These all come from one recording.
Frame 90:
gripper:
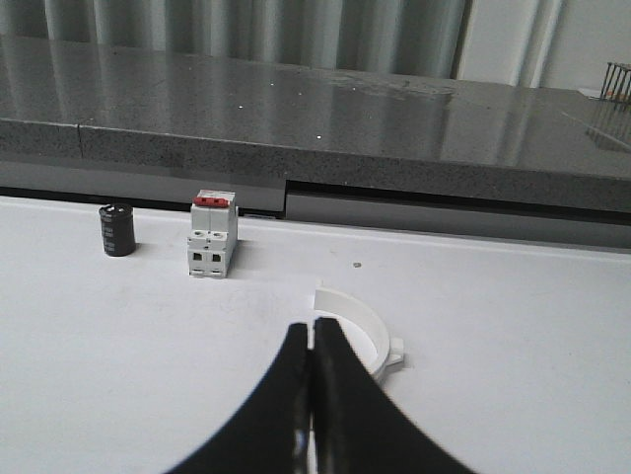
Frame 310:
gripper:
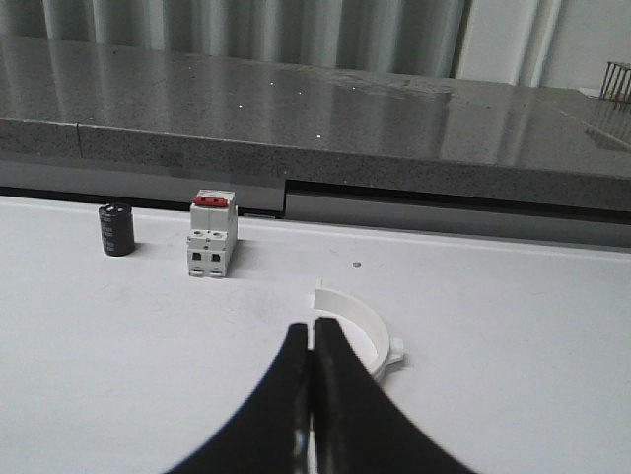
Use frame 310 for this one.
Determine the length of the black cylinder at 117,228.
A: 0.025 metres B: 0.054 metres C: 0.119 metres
B
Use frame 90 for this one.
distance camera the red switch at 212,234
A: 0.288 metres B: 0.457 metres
B
